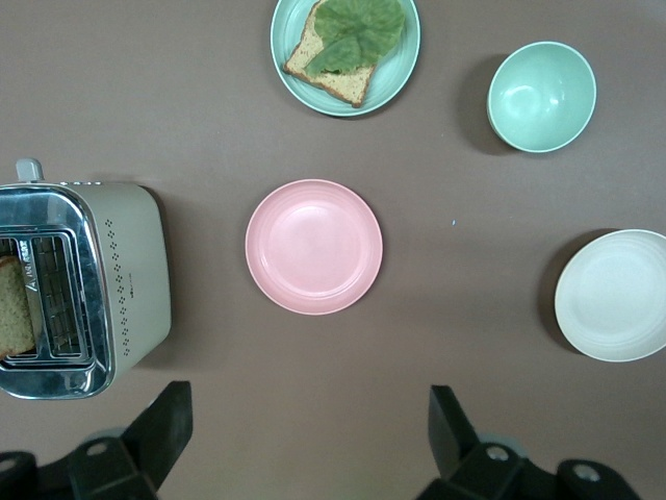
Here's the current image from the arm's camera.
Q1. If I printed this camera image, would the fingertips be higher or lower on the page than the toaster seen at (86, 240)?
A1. Lower

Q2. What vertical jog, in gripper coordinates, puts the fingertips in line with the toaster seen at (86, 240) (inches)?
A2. Up 2.1 in

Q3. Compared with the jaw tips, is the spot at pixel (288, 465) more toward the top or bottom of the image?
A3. Bottom

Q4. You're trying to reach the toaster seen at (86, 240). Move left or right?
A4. Left

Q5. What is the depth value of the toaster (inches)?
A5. 17.2 in

